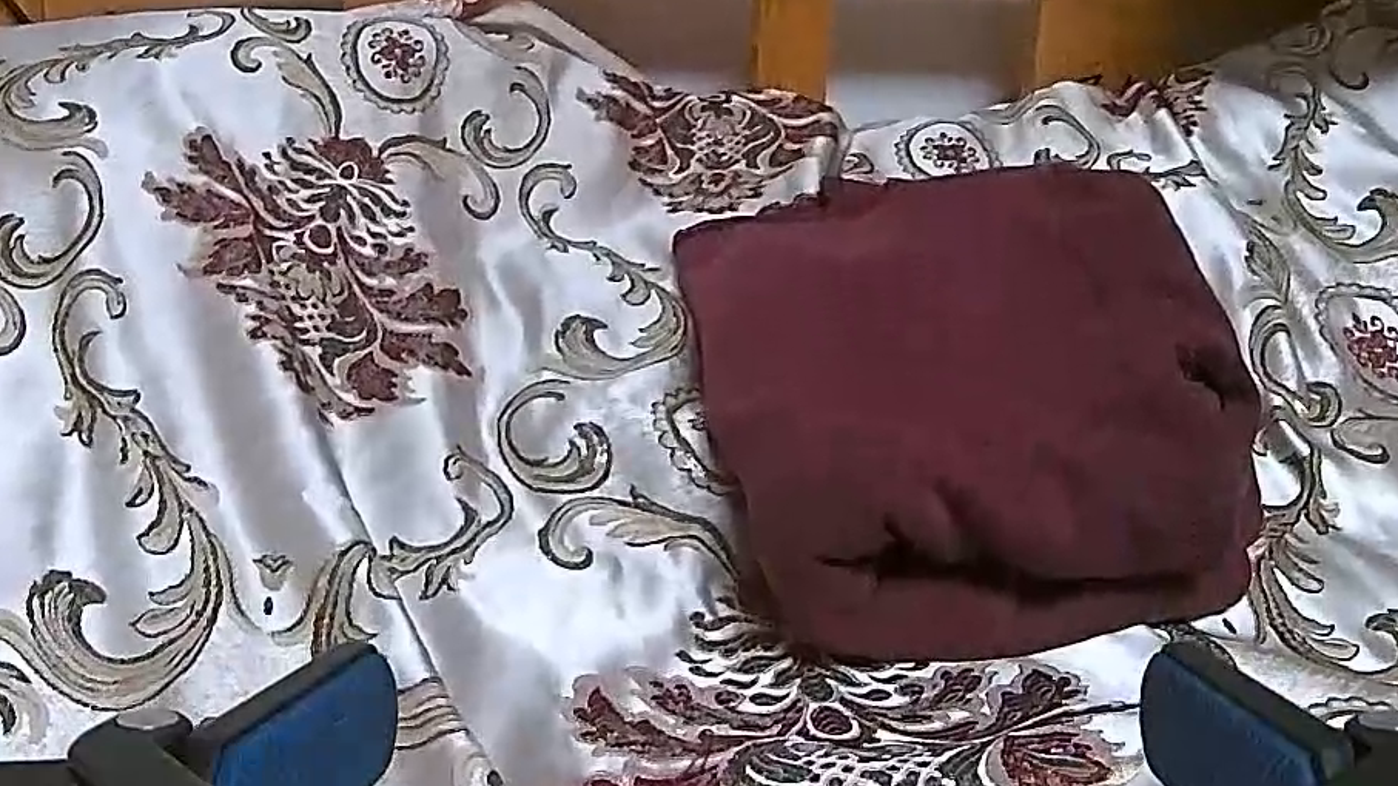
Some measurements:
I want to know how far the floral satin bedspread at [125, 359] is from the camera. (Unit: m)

0.373 metres

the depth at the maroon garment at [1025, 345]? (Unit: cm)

46.1 centimetres

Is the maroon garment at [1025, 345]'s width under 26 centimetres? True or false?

true

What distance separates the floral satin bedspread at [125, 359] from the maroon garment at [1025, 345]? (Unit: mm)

349 millimetres

